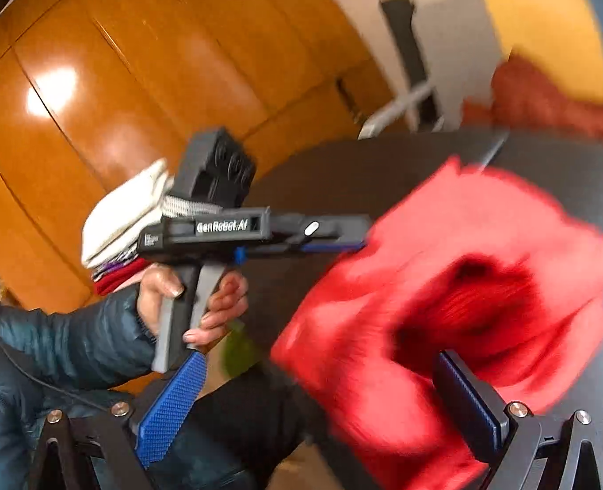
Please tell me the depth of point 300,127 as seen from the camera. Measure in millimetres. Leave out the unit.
1255
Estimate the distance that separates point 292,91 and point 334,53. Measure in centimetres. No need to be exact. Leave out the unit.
38
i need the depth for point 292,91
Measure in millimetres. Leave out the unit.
1191
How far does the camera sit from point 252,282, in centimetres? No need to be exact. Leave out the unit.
48
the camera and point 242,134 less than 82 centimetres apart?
No.
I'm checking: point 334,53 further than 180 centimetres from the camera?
No.
